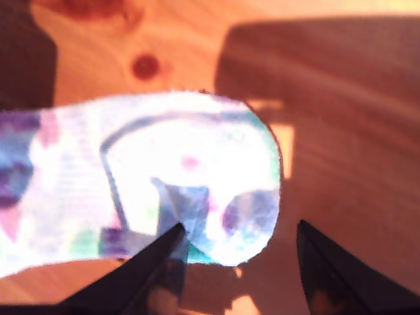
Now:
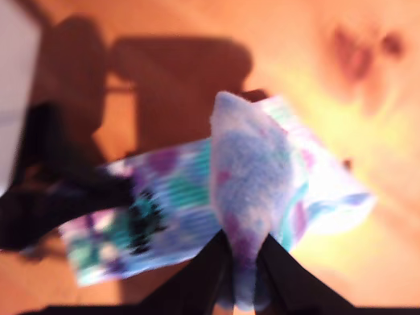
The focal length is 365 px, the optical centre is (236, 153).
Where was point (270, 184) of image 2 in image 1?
moved
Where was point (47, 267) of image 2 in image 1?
out of view
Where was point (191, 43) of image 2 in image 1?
out of view
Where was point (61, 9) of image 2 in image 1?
out of view
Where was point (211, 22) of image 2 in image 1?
out of view
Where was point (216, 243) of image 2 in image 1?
on the gripper
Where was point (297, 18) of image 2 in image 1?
out of view
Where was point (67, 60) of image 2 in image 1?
out of view
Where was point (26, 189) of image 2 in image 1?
out of view
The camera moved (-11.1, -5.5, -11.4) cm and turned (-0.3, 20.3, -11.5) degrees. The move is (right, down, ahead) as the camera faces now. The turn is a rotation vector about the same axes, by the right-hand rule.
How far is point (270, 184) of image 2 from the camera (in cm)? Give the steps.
In image 1: it moved, so can't triangulate
Depth by eye ≈ 11.3 cm
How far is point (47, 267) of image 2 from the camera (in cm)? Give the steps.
In image 1: out of view, so can't triangulate
Depth by eye ≈ 26.1 cm
